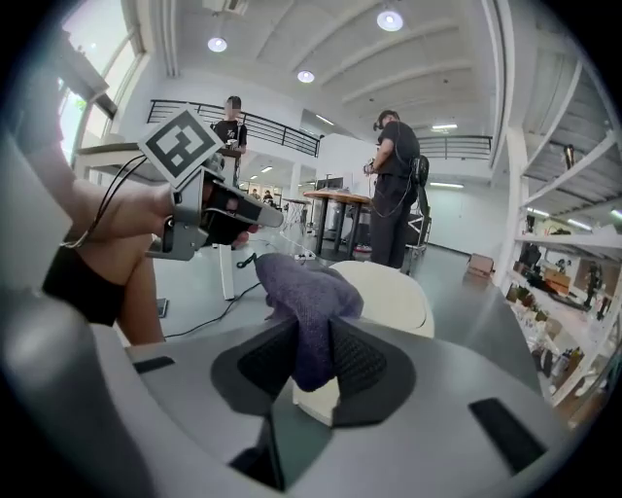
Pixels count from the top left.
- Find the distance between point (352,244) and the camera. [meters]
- 1.743 m
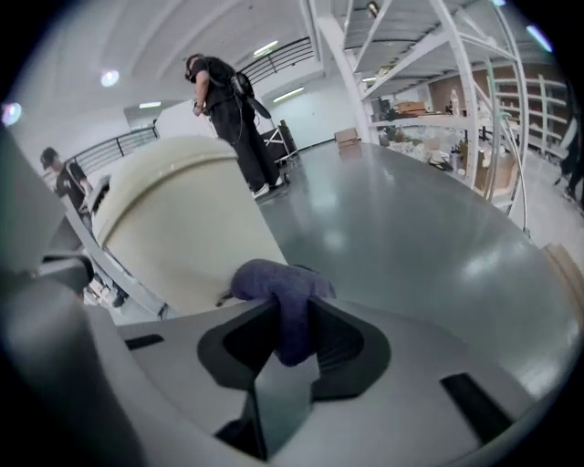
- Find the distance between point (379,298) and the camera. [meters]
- 0.271 m
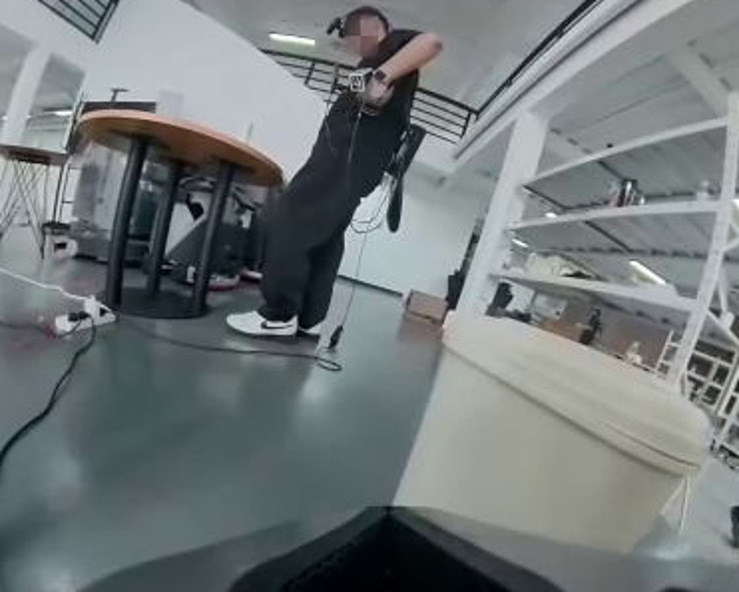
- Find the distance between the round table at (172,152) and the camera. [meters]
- 1.242 m
